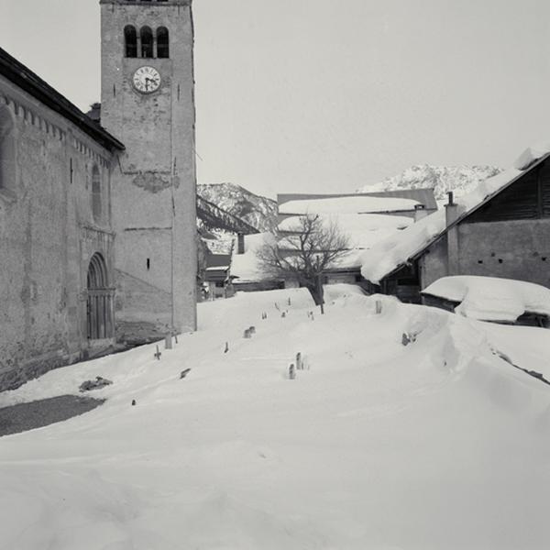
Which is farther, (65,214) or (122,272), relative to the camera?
(122,272)

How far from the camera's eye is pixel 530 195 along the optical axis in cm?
1794

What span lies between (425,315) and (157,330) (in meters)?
12.8

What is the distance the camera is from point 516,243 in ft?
59.2

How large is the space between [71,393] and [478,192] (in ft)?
57.4

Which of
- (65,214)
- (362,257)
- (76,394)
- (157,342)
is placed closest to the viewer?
(76,394)

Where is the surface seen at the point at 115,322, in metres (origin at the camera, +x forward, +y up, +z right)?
(19.42, -1.94, -6.57)

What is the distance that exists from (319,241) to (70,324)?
2040cm

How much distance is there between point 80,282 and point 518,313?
14.2 m

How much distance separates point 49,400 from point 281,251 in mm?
25062

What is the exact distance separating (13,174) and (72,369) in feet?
18.4

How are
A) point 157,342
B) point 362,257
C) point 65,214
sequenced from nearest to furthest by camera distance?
point 65,214 < point 157,342 < point 362,257

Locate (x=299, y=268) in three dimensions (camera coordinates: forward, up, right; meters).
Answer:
(30.98, 0.45, 1.59)

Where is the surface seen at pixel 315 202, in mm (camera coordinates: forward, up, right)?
(51344, 7915, 4430)

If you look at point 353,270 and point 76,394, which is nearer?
point 76,394

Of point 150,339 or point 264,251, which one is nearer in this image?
point 150,339

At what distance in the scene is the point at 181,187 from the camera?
20031 mm

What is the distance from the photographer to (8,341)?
39.3 ft

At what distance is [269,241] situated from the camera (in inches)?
1645

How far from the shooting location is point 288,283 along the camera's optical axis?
33.9 metres

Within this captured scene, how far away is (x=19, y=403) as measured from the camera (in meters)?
11.1

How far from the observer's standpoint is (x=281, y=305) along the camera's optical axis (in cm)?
2888

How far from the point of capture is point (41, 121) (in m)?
13.9
